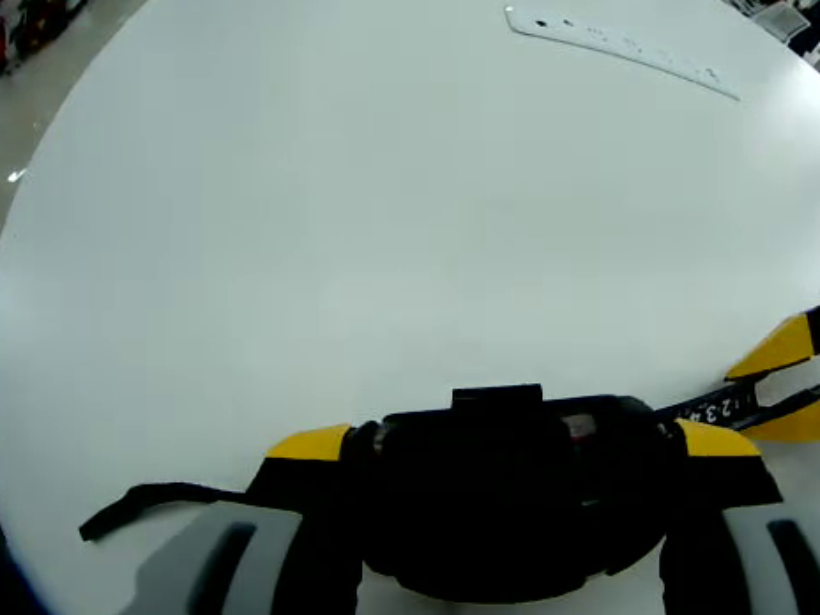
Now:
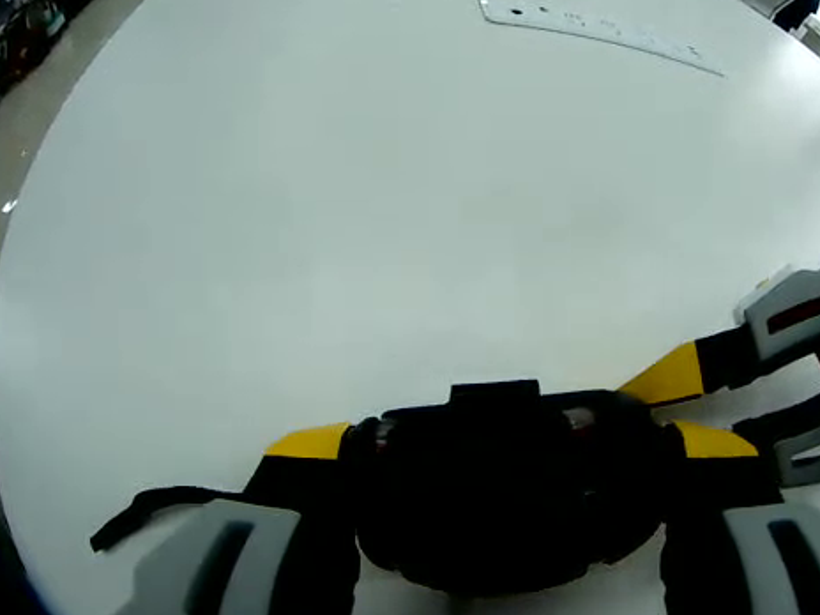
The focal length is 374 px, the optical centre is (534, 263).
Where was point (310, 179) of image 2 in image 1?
[326, 175]
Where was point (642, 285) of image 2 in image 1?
[652, 303]
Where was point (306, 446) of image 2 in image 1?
[308, 447]
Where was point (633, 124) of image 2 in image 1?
[650, 142]
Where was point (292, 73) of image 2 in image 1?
[313, 67]
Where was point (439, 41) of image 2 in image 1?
[461, 47]
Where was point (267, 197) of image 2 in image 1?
[281, 189]
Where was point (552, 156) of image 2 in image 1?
[569, 169]
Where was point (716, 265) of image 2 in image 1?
[725, 287]
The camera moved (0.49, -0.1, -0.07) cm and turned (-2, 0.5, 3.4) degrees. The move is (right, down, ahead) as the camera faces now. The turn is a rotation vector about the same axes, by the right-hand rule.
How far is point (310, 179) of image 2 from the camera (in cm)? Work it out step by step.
In image 1: (326, 175)
Lens distortion: too large to triangulate
Depth by eye ≈ 15.8 cm
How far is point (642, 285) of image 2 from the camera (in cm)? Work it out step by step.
In image 1: (652, 303)
Lens distortion: small
Without the rotation = (652, 303) rotated by (2, -0.5, -3.4) degrees = (650, 283)
Shift in x = 650 - 642 = 8 px, too small to triangulate
Depth by eye ≈ 19.3 cm
